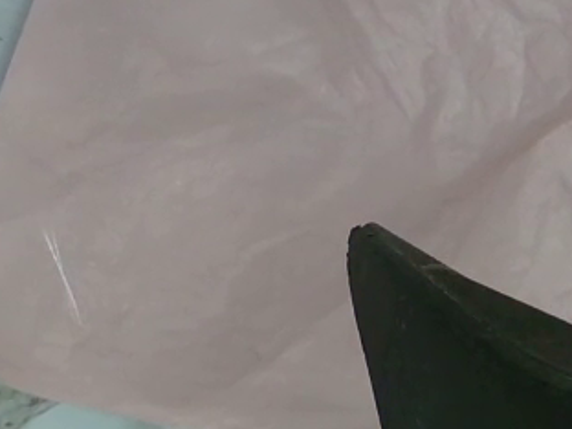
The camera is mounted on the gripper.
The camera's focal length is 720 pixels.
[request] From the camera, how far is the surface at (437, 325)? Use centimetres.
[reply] Approx. 10.6 centimetres
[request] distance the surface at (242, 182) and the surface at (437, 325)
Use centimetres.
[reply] Approx. 25.5 centimetres
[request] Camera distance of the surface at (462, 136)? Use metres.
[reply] Approx. 0.382 metres
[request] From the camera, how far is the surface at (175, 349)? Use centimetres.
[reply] Approx. 38.2 centimetres
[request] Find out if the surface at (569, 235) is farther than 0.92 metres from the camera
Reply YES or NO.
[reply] NO
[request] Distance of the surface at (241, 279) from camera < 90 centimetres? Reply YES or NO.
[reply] YES
